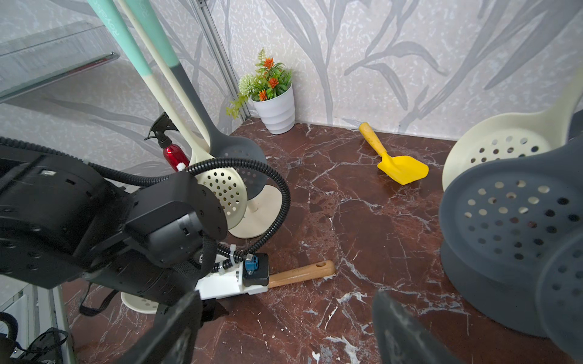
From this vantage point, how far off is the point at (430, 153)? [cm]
43.1 centimetres.
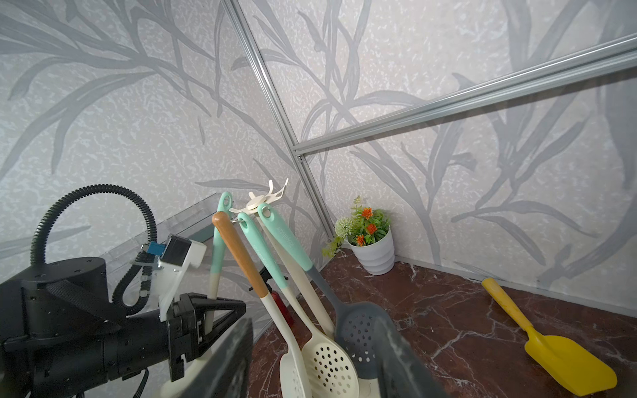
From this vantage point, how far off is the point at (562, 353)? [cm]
34.6 centimetres.
